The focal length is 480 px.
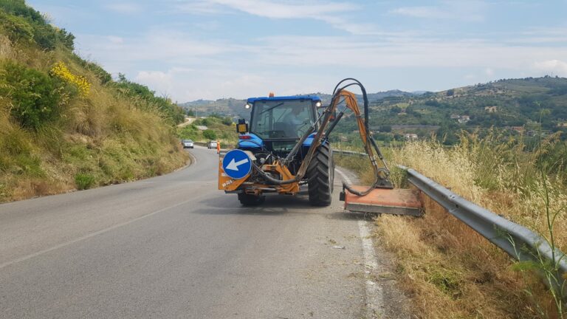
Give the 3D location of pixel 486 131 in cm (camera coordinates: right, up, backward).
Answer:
(466, 64, -1105)

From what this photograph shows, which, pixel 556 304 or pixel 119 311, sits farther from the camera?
pixel 119 311

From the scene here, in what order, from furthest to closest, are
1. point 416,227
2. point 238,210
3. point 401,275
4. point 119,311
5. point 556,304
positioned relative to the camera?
point 238,210 → point 416,227 → point 401,275 → point 119,311 → point 556,304

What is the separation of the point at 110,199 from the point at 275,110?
179 inches

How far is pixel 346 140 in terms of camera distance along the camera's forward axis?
19.9 meters

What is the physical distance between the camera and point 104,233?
7.52 meters

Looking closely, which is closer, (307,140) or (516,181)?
(516,181)

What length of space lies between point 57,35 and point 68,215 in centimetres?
1750

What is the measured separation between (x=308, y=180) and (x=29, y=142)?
846cm

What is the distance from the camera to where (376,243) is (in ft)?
22.5

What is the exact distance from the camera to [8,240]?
22.8ft

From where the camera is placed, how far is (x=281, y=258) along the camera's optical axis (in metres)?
6.12

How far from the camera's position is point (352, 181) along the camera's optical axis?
15742 mm

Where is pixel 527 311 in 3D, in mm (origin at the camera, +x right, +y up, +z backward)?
(1911, -1188, -3764)

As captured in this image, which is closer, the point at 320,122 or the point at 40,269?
the point at 40,269

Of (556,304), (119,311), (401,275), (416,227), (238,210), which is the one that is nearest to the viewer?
(556,304)

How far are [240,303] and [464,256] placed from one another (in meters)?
2.64

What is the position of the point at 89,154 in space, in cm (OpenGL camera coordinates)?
(-663, 16, -1644)

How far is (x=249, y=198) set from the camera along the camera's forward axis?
10625mm

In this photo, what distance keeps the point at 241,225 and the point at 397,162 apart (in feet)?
22.7

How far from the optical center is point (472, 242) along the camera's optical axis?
5.75 metres

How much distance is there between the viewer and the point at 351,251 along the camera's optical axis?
21.2 feet

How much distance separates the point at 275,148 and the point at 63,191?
6311 mm
